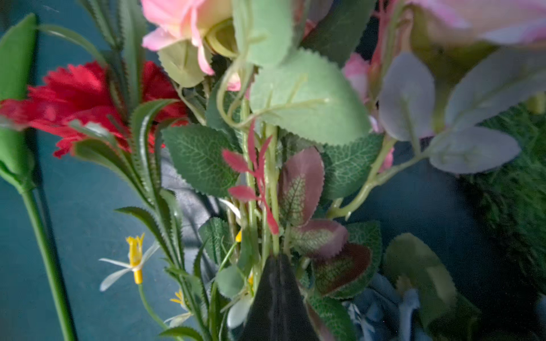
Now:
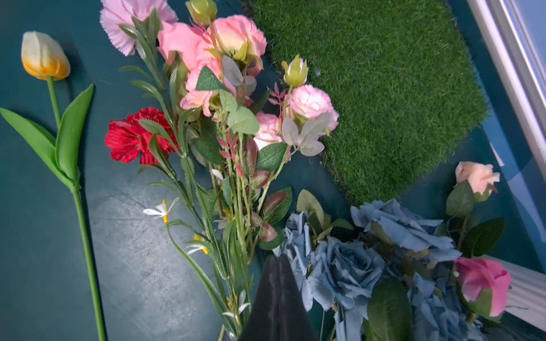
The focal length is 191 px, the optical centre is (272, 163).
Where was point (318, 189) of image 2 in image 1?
[443, 233]
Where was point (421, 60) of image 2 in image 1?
out of view
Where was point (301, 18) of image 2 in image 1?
out of view
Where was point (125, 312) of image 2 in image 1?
out of view
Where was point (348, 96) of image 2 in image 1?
out of view
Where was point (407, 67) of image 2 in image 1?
out of view
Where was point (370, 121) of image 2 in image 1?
out of view
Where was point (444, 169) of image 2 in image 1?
out of view
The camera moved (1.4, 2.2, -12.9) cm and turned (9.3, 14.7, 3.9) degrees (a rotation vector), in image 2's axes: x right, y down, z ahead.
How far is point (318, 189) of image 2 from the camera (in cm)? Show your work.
Same point in image 1: (443, 233)
Lens distortion: small
Corrected for the turn = (443, 233) rotated by (-9.3, -14.7, -3.9) degrees = (382, 245)
Disparity in x = 382 − 318 = 64 px
Pixels from centre = 382 − 272 = 110 px
Depth = (focal length × move right − pixels from centre × move ahead) / disparity = (191 × 1.4 − 110 × (-12.9)) / 64 = (267.4 − (-1419)) / 64 = 1686.4 / 64 = 26.4 cm
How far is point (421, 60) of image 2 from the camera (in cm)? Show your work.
Same point in image 1: out of view, so can't triangulate
Depth by eye ≈ 30.4 cm
